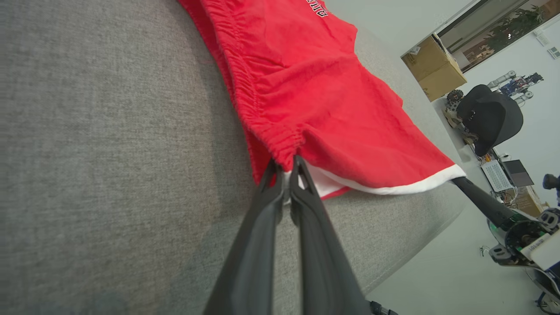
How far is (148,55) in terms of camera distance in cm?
12.5

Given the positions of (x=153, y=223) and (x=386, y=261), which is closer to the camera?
(x=153, y=223)

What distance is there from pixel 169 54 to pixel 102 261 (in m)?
0.12

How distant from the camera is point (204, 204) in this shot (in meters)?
0.12

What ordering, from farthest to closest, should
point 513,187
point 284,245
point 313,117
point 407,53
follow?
1. point 513,187
2. point 407,53
3. point 313,117
4. point 284,245

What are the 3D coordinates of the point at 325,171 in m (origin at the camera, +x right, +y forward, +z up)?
(0.036, 0.171, -0.003)

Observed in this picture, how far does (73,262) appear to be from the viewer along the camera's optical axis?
0.08 m

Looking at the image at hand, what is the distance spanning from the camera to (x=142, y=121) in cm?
11.0

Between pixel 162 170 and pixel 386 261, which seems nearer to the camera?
pixel 162 170

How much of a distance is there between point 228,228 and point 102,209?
0.06m

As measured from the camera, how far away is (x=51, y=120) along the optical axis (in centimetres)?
8.7

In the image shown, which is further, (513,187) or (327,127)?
(513,187)

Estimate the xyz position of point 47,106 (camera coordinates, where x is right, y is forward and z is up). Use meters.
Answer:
(-0.102, 0.087, 0.027)

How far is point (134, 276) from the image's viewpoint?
89mm

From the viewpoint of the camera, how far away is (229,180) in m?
0.13

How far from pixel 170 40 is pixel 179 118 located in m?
0.06

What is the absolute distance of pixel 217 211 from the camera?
0.12 m

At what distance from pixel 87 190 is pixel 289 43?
198 millimetres

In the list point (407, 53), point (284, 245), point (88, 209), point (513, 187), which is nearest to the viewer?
point (88, 209)

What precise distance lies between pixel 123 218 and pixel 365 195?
0.640 ft

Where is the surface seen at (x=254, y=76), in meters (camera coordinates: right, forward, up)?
(-0.020, 0.168, 0.073)

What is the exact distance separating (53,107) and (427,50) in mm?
1557

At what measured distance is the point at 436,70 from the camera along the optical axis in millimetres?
1123
